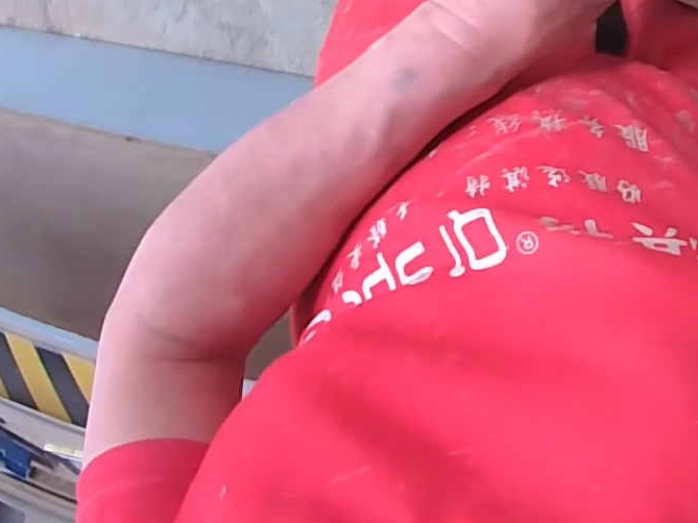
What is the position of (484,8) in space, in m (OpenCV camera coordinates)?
(0.061, -0.121, 0.288)

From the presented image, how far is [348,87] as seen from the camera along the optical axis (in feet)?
1.028

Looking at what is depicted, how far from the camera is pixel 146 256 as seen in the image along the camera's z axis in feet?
1.075

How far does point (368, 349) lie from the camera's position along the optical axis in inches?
9.69

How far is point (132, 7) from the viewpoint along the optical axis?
5.230 ft

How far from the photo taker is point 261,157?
1.033ft

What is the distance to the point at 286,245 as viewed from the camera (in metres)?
0.319

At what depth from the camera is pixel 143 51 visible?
66.92 inches

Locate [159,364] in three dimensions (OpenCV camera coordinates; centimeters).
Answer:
(-9.6, 5.1, 30.5)

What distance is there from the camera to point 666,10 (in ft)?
1.290

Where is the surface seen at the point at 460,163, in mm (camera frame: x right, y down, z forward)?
(54, -47, 306)

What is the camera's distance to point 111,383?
31.5 cm
